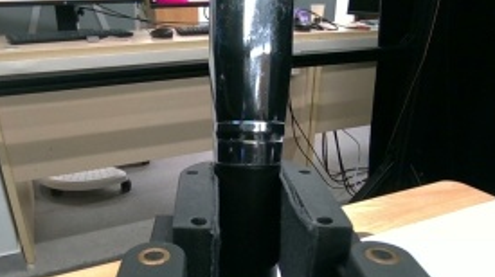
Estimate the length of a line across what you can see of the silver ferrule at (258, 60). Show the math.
Physical span ≈ 2.0 cm
Opposite edges: (211, 60), (290, 61)
Span in the image = √((290 − 211)² + (61 − 60)²) = 79 px
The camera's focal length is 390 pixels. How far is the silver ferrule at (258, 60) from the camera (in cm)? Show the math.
Distance = focal length × physical span ÷ span in the image = 390 × 2.0 ÷ 79 = 9.9 cm
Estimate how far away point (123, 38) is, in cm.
142.0
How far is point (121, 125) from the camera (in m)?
1.366
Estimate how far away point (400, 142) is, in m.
1.414
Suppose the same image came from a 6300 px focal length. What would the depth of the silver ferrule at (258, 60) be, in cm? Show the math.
Distance = focal length × physical span ÷ span in the image = 6300 × 2.0 ÷ 79 = 159.5 cm
